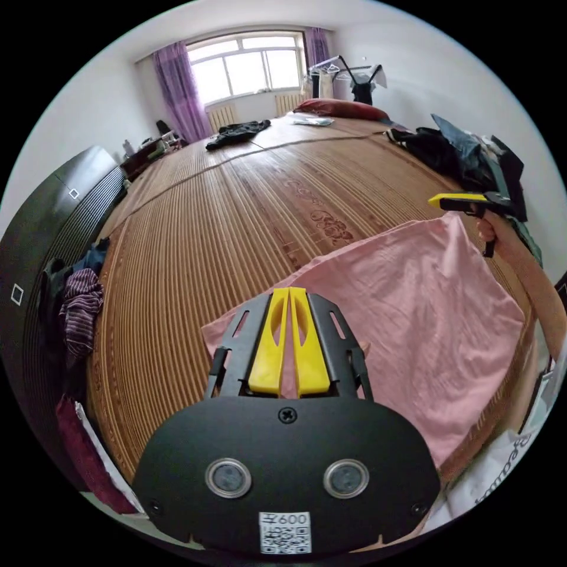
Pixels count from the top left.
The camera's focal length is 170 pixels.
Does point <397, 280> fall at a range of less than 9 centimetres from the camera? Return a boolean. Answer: false
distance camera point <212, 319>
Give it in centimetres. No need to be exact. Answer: Point <212, 319> lies at roughly 20 centimetres from the camera.
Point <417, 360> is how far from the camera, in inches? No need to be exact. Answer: Relative to the camera, point <417, 360> sits at a depth of 6 inches.
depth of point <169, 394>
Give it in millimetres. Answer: In this image, the depth of point <169, 394> is roughly 164 millimetres.
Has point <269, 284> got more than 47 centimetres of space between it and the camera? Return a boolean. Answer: false
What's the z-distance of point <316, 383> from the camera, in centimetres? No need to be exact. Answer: The estimated depth of point <316, 383> from the camera is 7 centimetres.
